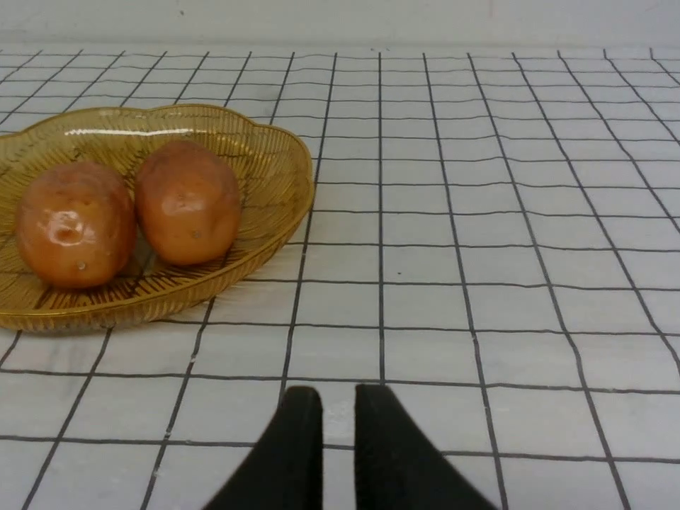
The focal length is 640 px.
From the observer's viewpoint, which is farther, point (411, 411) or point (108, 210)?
point (108, 210)

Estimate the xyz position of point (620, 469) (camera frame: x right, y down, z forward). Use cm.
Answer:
(11.7, 8.9, 27.1)

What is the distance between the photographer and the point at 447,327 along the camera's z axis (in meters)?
0.34

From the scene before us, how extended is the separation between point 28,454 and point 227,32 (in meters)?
0.57

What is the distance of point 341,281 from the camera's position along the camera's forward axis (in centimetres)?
37.6

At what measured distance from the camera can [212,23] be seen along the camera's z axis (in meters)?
0.72

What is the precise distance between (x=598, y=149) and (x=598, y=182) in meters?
0.06

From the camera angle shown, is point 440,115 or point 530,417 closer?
point 530,417

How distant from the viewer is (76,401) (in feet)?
0.97

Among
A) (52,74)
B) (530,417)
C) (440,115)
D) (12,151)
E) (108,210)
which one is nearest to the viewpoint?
(530,417)

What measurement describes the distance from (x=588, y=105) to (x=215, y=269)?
39.5 cm

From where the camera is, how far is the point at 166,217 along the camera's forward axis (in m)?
0.34

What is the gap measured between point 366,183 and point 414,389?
205 mm

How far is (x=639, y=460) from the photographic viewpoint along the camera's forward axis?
10.82 inches

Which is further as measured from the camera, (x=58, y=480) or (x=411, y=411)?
(x=411, y=411)

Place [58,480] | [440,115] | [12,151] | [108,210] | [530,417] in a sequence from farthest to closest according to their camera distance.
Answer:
[440,115] > [12,151] > [108,210] > [530,417] > [58,480]

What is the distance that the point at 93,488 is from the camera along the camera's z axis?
0.847ft

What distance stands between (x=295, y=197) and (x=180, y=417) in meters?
0.16

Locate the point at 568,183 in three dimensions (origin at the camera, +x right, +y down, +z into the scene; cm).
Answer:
(16.5, -5.1, 47.3)

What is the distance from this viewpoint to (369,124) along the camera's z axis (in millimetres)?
558

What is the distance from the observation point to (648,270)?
0.39m

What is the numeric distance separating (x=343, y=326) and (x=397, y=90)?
13.69 inches

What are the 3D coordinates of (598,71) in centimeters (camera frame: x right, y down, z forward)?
(25.7, -18.2, 65.6)
